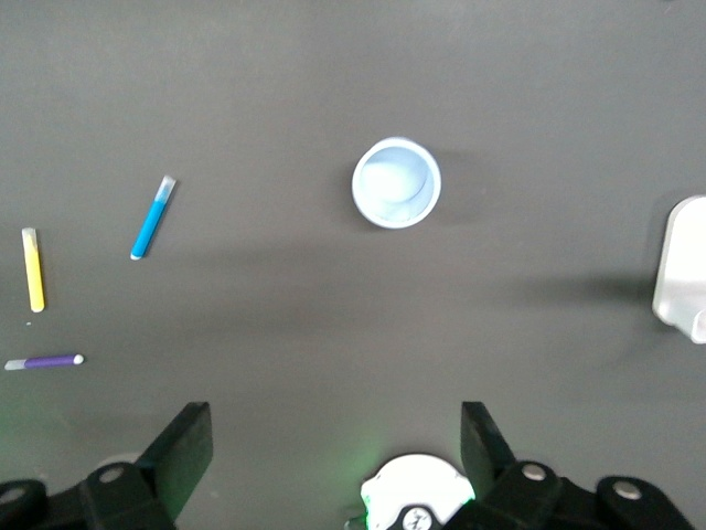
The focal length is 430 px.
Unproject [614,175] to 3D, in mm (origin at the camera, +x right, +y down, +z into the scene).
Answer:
(312, -110, 510)

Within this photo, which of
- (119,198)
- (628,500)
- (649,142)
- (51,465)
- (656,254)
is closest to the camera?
(628,500)

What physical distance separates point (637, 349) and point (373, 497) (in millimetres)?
450

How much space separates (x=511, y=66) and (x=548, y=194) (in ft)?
0.52

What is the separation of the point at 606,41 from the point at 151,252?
625 mm

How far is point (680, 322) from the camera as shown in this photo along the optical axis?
0.53m

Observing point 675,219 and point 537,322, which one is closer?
point 675,219

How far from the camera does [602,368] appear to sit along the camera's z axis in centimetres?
60.5

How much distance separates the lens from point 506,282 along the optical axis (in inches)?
22.53

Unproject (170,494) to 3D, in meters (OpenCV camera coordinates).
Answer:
(-0.053, 0.065, 0.121)

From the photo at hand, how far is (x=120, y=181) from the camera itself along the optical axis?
573 millimetres

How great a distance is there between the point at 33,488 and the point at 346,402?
59.3cm

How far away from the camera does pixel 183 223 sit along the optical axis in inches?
23.10

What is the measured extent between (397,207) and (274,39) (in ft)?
0.79

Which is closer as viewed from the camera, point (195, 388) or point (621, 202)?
point (621, 202)

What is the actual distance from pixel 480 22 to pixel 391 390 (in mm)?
501

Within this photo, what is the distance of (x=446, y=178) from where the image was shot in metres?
0.53

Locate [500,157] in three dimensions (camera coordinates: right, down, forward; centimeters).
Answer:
(17.4, -13.2, 51.5)

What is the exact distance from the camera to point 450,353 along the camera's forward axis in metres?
0.62

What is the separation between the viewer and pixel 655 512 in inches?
3.49

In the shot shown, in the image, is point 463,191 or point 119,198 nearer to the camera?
point 463,191

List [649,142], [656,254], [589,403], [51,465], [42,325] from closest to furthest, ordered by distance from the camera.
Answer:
[649,142]
[656,254]
[589,403]
[42,325]
[51,465]

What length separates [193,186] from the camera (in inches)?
22.25
